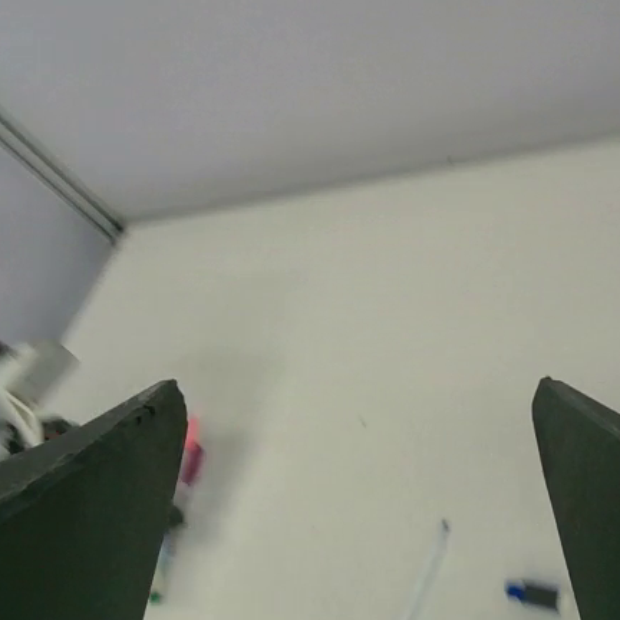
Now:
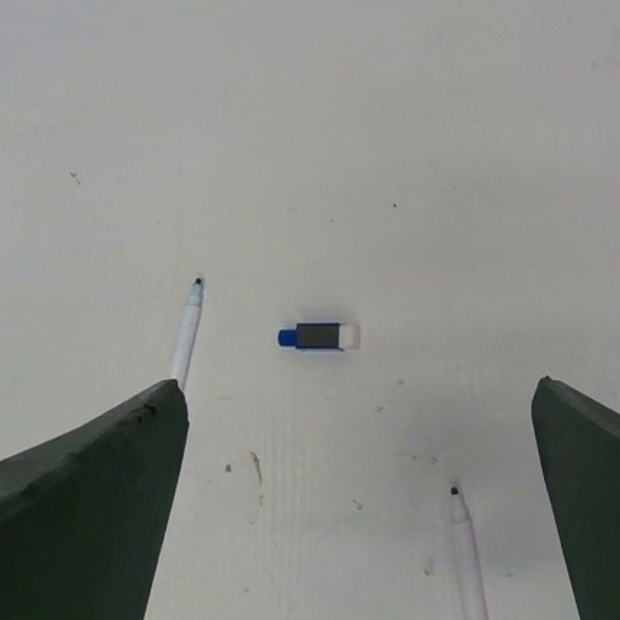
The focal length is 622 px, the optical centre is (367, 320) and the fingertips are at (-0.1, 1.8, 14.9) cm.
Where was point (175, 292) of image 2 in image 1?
[426, 531]
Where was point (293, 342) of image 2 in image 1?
[517, 592]
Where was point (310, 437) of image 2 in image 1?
out of view
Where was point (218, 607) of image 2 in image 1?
out of view
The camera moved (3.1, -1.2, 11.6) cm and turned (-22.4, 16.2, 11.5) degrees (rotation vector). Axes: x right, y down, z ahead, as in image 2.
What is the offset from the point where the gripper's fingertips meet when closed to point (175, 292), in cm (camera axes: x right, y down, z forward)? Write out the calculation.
Same point in image 1: (426, 531)
Lens distortion: small
Corrected for the turn = (426, 531) rotated by (22.4, -16.2, -11.5) degrees = (264, 283)
Parallax in x = 264 - 175 = 89 px
Pixels from centre = 264 - 367 = -103 px
Depth = (focal length · move right - pixels from centre · move ahead) / parallax = (622 · 3.1 - (-103) · 11.6) / 89 = (1928.2 - (-1194.8)) / 89 = 3123 / 89 = 35.1 cm
Right of the camera = (x - centre x) · depth / focal length = (175 - 367) · 35.1 / 622 = -10.8 cm
Down from the camera = (y - centre y) · depth / focal length = (292 - 320) · 35.1 / 622 = -1.6 cm
Offset = (right, down, depth) - fingertips = (-10.8, -1.6, 35.1) - (-0.1, 1.8, 14.9) = (-10.7, -3.4, 20.2) cm
Would the fingertips close on that exact spot? no
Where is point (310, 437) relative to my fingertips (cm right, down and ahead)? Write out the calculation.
Same point in image 1: out of view, so can't triangulate
Estimated depth ≈ 31.5 cm
Right of the camera = (x - centre x) · depth / focal length = (310 - 367) · 31.5 / 622 = -2.9 cm
Down from the camera = (y - centre y) · depth / focal length = (437 - 320) · 31.5 / 622 = 5.9 cm
Offset = (right, down, depth) - fingertips = (-2.9, 5.9, 31.5) - (-0.1, 1.8, 14.9) = (-2.8, 4.1, 16.6) cm
Would the fingertips close on that exact spot? no
